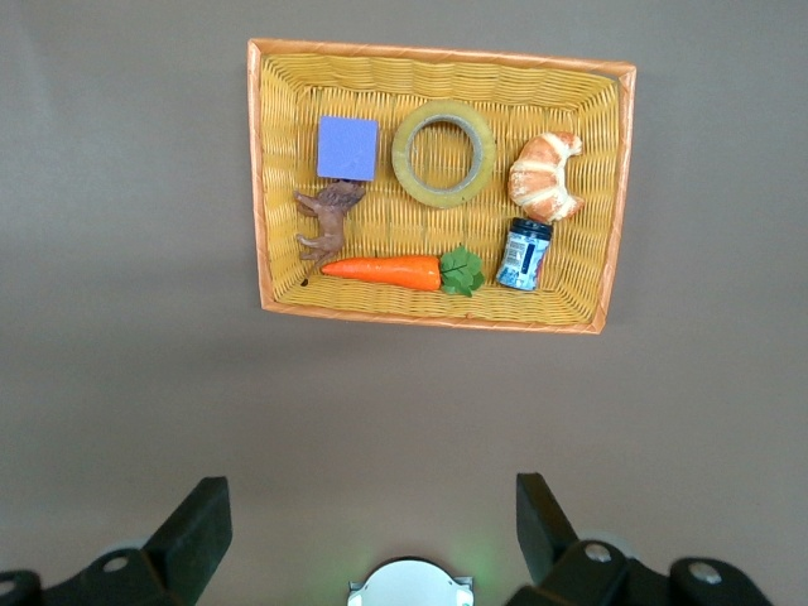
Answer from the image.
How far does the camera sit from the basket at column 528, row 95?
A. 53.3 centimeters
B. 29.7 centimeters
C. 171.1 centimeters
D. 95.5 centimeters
A
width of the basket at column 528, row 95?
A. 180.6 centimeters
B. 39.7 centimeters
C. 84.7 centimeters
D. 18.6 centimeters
B
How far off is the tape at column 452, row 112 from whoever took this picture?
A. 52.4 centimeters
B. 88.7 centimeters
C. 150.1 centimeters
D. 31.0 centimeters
A
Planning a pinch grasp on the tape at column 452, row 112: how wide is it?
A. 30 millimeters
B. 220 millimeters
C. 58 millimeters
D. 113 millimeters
D
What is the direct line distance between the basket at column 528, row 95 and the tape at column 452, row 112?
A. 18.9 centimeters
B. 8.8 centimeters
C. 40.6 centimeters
B
